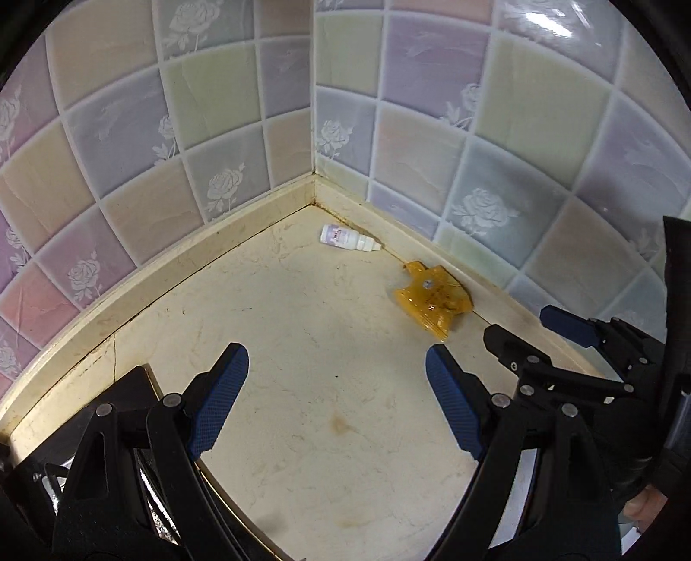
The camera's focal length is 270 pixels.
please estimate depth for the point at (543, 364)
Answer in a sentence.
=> Seen from the camera, the point at (543, 364) lies at a depth of 84 millimetres.
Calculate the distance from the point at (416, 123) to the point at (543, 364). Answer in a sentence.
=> The straight-line distance between the point at (416, 123) and the point at (543, 364) is 233 millimetres.
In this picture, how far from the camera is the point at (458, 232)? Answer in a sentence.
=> The image puts the point at (458, 232) at a depth of 262 millimetres.
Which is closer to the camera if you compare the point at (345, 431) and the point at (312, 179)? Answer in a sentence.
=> Between the point at (345, 431) and the point at (312, 179), the one closer to the camera is the point at (345, 431).
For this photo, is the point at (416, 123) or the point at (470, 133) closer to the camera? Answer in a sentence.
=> Looking at the point at (416, 123) and the point at (470, 133), the camera sits closer to the point at (470, 133).
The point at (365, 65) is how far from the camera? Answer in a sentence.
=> Seen from the camera, the point at (365, 65) lies at a depth of 216 millimetres.
